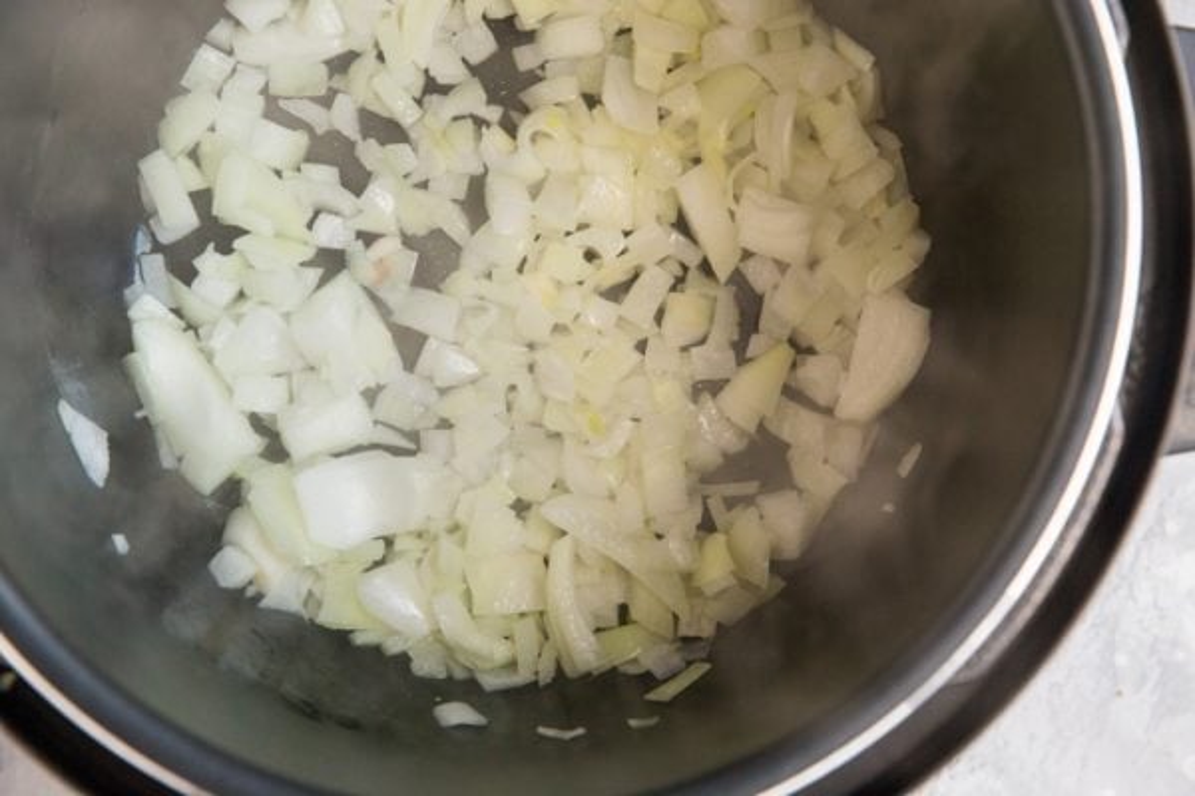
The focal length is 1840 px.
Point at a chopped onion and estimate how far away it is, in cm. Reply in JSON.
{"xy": [883, 355], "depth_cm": 41.4}
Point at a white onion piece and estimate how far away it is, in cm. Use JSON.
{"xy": [190, 400], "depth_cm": 42.7}
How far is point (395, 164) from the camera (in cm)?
44.5
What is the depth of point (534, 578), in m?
0.417
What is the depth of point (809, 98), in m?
0.429
